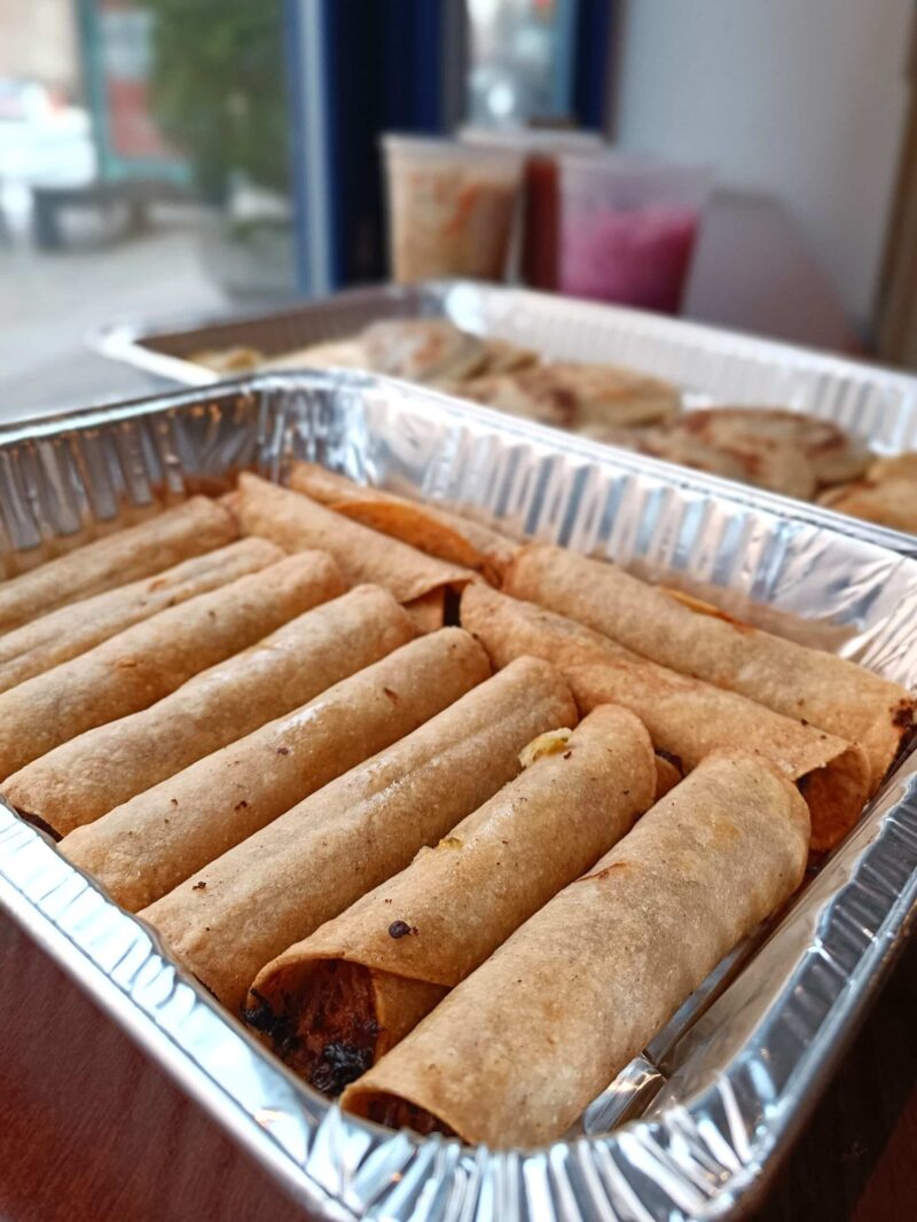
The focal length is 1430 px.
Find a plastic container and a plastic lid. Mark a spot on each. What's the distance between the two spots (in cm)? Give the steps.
Plastic container: at (538, 190), depth: about 97.7 cm
Plastic lid: at (534, 140), depth: about 102.1 cm
Offset in the image plane: about 4.9 cm
Depth offset = 102.1 - 97.7 = 4.4 cm
Total distance = sqrt(offset in the image plane^2 + depth offset^2) = sqrt(4.9^2 + 4.4^2) = 6.6 cm
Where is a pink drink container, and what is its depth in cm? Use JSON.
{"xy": [628, 228], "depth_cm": 94.0}
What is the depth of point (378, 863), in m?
0.545
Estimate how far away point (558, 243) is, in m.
0.979
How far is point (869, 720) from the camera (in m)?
0.585
